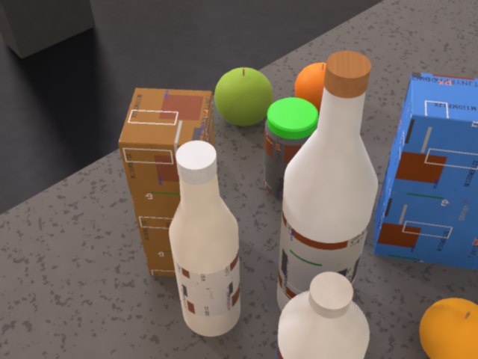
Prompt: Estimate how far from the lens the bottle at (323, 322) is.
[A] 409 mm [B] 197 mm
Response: [A] 409 mm

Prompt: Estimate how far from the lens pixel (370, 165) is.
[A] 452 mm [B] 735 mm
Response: [A] 452 mm

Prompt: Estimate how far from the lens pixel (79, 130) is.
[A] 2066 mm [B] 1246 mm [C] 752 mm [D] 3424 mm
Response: [A] 2066 mm

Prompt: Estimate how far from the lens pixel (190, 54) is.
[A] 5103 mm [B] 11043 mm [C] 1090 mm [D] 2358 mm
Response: [D] 2358 mm

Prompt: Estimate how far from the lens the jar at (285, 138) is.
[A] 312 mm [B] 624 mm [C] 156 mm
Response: [B] 624 mm

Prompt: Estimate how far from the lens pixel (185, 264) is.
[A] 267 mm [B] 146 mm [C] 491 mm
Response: [C] 491 mm

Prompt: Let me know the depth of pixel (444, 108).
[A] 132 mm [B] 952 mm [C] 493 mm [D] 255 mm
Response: [C] 493 mm

